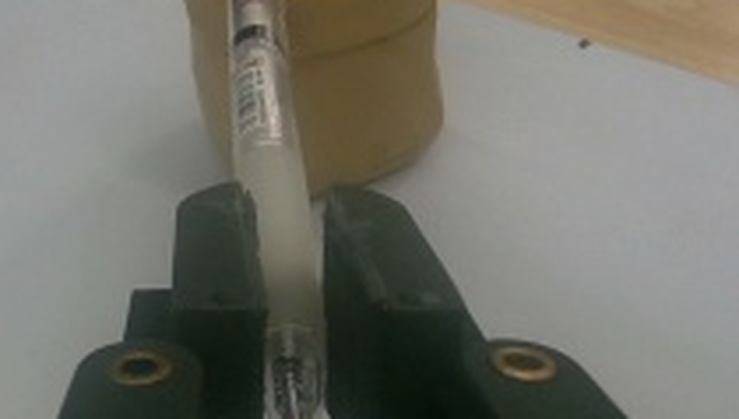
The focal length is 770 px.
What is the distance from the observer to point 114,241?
245 millimetres

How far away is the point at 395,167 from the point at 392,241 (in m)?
0.174

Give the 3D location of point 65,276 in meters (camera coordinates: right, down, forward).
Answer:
(-0.098, 0.021, 0.234)

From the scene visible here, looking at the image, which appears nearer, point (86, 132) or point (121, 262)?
point (121, 262)

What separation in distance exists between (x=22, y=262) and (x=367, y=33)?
131 millimetres

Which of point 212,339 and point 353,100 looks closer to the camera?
point 212,339

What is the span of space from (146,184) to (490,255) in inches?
4.69

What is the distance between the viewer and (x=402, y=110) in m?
0.251

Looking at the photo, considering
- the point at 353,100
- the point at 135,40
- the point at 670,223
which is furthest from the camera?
the point at 135,40

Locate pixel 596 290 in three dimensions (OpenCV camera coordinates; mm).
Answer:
(67, 25, 244)

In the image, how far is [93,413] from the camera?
0.211 ft

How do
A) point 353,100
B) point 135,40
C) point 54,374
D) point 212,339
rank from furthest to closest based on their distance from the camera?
1. point 135,40
2. point 353,100
3. point 54,374
4. point 212,339

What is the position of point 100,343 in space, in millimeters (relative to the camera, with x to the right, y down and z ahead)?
(-80, 40, 218)

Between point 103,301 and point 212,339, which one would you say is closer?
point 212,339

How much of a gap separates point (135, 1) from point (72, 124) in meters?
0.086

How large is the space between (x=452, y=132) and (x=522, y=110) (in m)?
0.029

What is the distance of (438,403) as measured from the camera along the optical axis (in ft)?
0.266

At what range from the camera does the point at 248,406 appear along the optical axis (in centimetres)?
8.0

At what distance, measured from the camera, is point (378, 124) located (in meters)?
0.249

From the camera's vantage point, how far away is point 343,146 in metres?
0.248

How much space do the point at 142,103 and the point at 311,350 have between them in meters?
0.223

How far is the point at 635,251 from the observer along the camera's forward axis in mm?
255

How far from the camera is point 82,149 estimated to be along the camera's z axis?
0.274 metres
